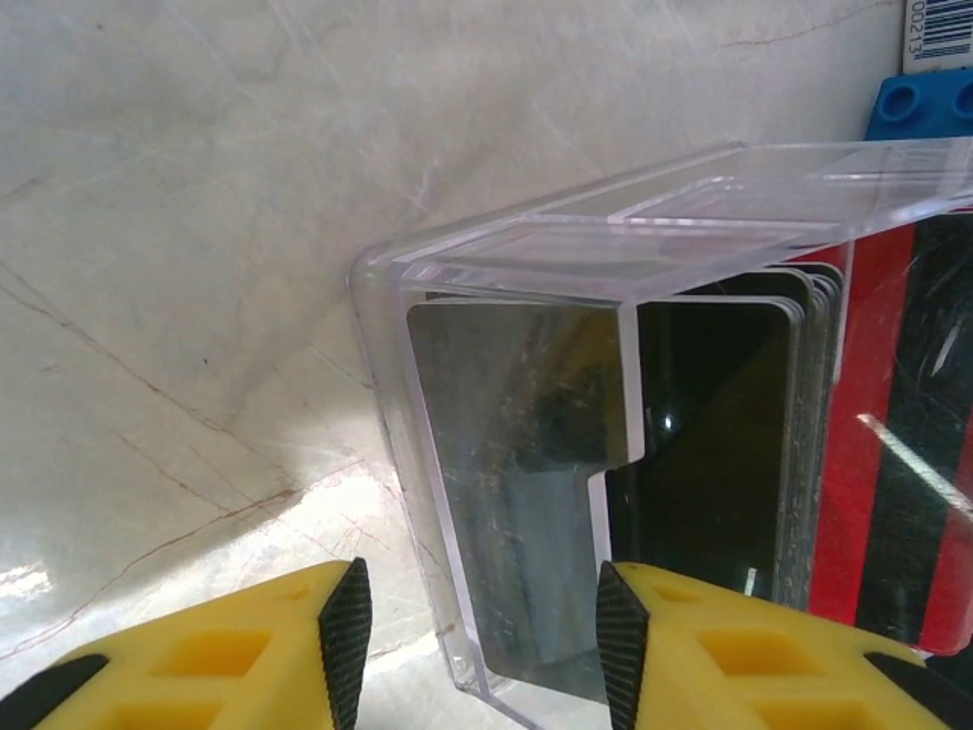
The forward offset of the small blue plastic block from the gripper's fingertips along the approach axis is 8.9 cm.
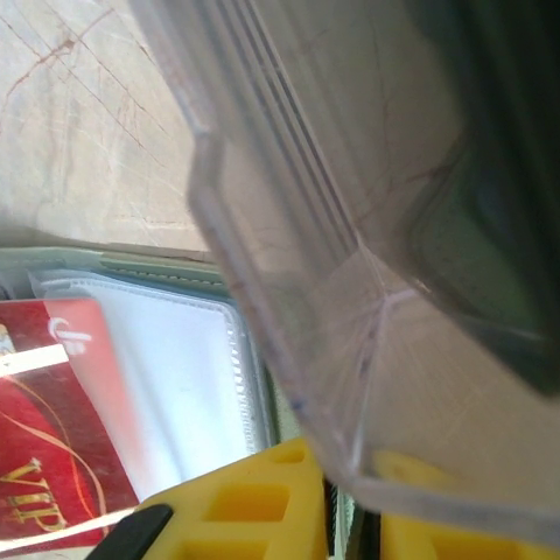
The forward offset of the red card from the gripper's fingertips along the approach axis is 2.1 cm.
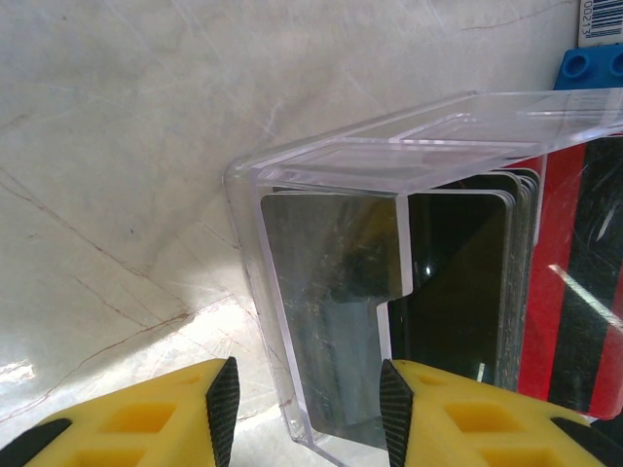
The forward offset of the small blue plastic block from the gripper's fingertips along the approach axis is 8.8 cm.
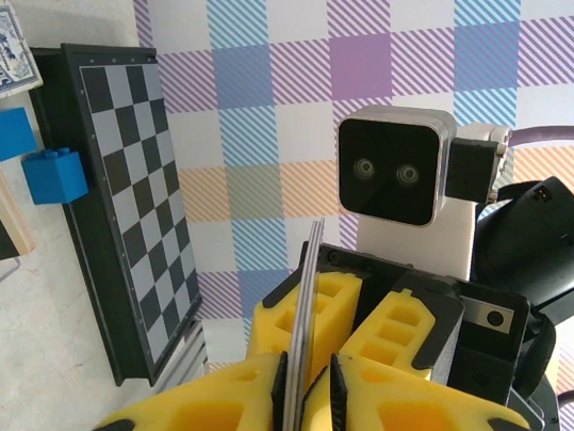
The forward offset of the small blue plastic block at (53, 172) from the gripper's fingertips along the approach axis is 26.0 cm.
